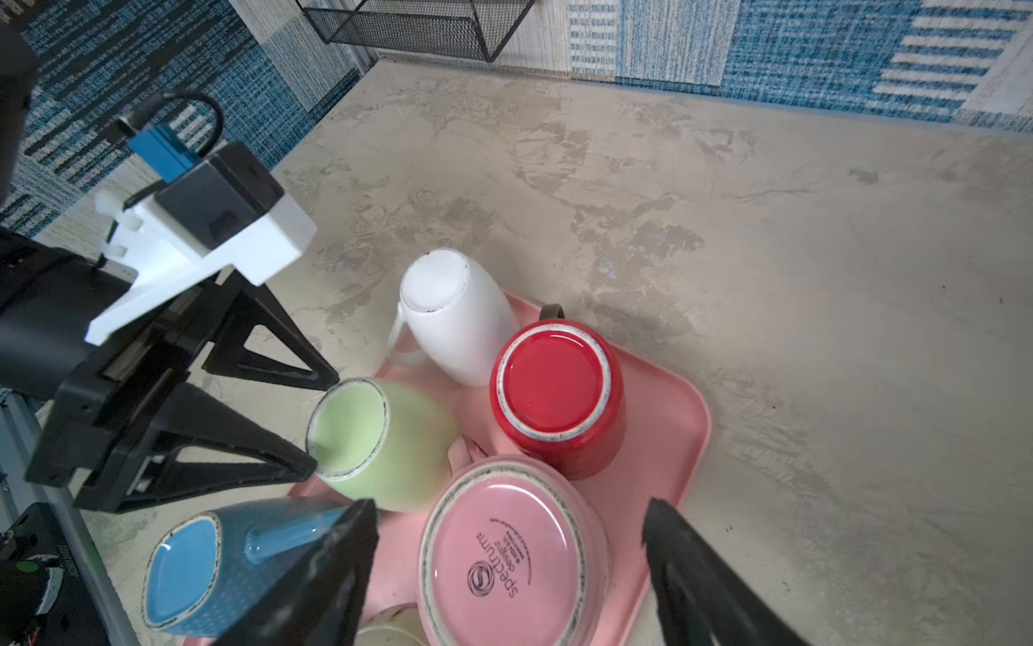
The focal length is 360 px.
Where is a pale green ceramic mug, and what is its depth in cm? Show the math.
Pixel: (382, 432)
Opposite edges: (311, 419), (449, 465)
Span in the image = √((449 - 311)² + (465 - 419)²) = 145 px
Real span ≈ 9.3 cm
Depth = focal length × real span / span in the image = 360 × 9.3 / 145 = 23.1 cm
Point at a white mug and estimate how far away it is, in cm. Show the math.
Pixel: (457, 315)
Opposite edges: (440, 367), (474, 261)
Span in the image = √((474 - 440)² + (367 - 261)²) = 111 px
Real span ≈ 8.4 cm
Depth = focal length × real span / span in the image = 360 × 8.4 / 111 = 27.2 cm
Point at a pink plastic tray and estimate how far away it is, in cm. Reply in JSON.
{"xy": [651, 469], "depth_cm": 26.1}
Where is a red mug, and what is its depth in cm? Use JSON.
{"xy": [557, 382], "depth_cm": 22.0}
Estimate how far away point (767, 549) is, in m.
0.229
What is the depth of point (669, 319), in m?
0.311
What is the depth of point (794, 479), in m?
0.241
